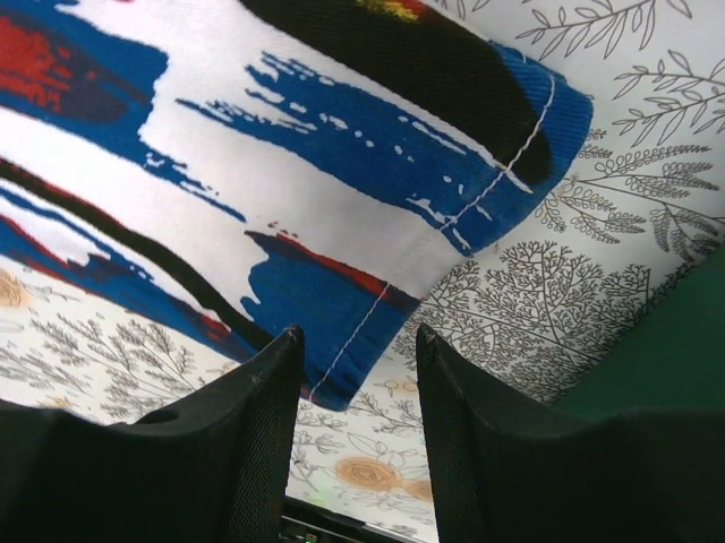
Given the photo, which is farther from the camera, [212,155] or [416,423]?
[416,423]

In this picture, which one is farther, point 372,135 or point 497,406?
point 372,135

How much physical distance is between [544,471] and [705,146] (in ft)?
0.39

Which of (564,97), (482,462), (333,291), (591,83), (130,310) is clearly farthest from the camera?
(130,310)

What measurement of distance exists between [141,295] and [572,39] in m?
0.17

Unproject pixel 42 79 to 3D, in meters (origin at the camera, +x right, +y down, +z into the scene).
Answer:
(-0.095, -0.058, 0.130)

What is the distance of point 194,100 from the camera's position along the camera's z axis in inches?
5.03

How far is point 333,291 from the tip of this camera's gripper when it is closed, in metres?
0.02

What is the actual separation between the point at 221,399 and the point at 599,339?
0.15m

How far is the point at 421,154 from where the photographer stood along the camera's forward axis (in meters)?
0.11

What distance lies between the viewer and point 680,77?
0.11 metres

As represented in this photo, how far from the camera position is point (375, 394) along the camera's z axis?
217mm

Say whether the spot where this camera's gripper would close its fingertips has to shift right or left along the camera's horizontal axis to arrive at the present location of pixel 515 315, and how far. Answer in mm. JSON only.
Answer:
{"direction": "right", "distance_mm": 60}

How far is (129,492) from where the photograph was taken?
46mm

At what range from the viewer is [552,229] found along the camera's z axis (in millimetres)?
146

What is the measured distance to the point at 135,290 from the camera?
181 mm

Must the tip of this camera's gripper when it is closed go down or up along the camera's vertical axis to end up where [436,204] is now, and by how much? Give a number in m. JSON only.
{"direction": "up", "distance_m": 0.040}

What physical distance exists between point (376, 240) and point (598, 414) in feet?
0.34

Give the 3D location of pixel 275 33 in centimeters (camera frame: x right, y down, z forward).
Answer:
(-2.1, -5.8, 10.5)

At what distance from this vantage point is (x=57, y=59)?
0.13 meters

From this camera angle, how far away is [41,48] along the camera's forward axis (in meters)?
0.12

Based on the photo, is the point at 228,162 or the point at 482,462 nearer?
the point at 482,462

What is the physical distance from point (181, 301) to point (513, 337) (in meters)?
0.14

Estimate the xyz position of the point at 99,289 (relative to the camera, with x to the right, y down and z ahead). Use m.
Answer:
(-0.110, 0.005, 0.185)

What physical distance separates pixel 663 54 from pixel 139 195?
0.16m

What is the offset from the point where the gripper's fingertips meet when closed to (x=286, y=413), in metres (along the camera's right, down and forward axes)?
(-0.018, 0.016, -0.036)

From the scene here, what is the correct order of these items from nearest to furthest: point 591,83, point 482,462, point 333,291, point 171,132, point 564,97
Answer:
point 482,462 → point 564,97 → point 591,83 → point 171,132 → point 333,291
